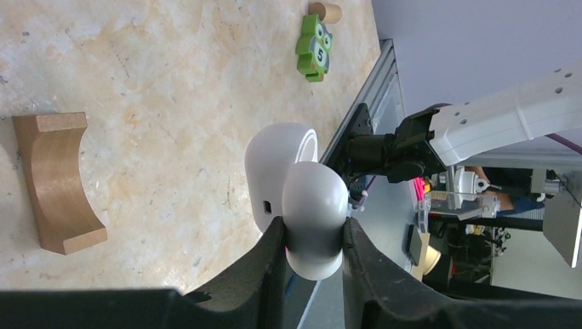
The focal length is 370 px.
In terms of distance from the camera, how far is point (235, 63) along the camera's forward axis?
35.2cm

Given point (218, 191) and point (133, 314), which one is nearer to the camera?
point (133, 314)

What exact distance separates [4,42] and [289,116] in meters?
0.28

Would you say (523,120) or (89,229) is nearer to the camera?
(89,229)

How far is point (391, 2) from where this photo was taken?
0.69m

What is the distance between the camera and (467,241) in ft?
16.07

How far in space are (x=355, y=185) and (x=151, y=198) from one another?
373 millimetres

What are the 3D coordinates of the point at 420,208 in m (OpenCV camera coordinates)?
(0.364, 0.124, 1.004)

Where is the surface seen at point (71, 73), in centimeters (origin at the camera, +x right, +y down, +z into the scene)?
(-13.0, -5.4, 22.9)

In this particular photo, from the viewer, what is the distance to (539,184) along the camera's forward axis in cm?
99.2

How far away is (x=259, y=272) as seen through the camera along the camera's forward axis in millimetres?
89

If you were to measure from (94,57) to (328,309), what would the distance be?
444mm

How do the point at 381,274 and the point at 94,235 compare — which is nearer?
the point at 381,274

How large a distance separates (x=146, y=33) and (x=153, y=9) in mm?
19

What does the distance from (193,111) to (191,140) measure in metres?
0.02

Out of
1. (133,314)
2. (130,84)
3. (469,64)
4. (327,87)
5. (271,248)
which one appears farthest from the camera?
(469,64)

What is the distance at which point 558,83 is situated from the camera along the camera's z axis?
1.194 ft

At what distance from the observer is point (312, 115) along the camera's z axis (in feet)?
1.60

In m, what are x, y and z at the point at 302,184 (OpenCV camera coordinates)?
(0.004, 0.007, 0.122)

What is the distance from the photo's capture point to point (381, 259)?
0.319 ft

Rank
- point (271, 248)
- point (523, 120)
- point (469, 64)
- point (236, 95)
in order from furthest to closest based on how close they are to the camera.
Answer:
point (469, 64) > point (523, 120) > point (236, 95) > point (271, 248)

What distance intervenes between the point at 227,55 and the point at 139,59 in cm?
9.4

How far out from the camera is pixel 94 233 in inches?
8.49
